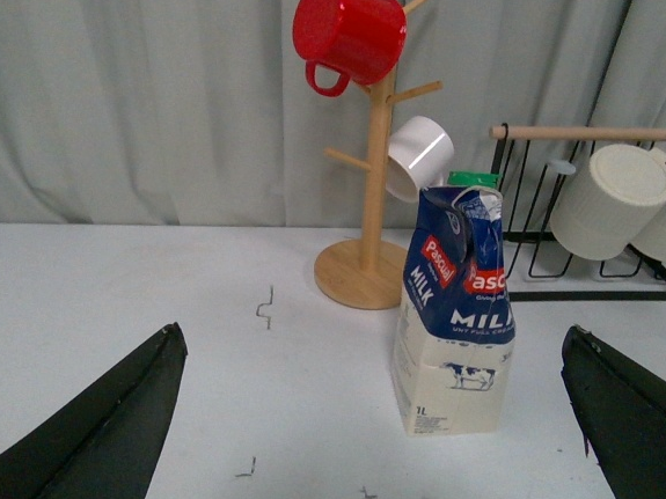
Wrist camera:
- the cup at (348,28) offset from the jaw tips along pointing direction: 29.4 centimeters
- wrist-cam vertical offset from the tool axis to the cup at (348,28): Up by 2.9 centimeters
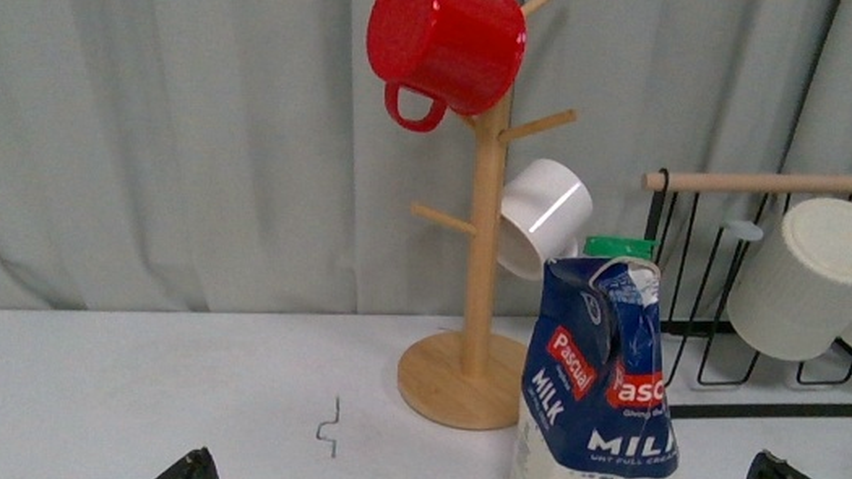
- the cup at (445,38) offset from the jaw tips along pointing direction: 29.4 centimeters
- wrist-cam vertical offset from the tool axis to the cup at (445,38): Up by 2.8 centimeters
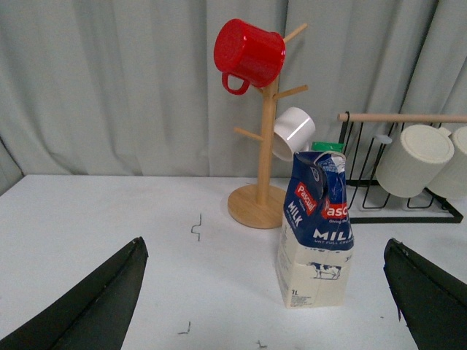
- the cup at (249,52) offset from the jaw tips along pointing direction: 29.4 centimeters
- wrist-cam vertical offset from the tool axis to the cup at (249,52): Up by 2.8 centimeters
